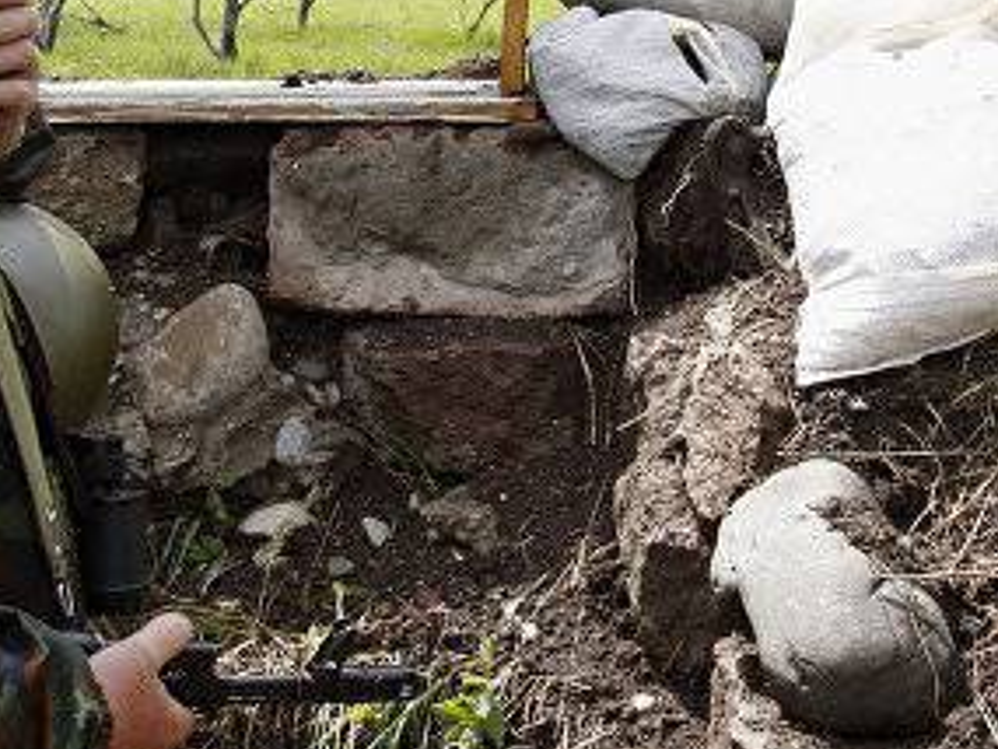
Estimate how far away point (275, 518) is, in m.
3.674
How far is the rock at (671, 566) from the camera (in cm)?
311.3
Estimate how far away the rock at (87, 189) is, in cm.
379.7
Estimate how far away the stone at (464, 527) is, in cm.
362.9
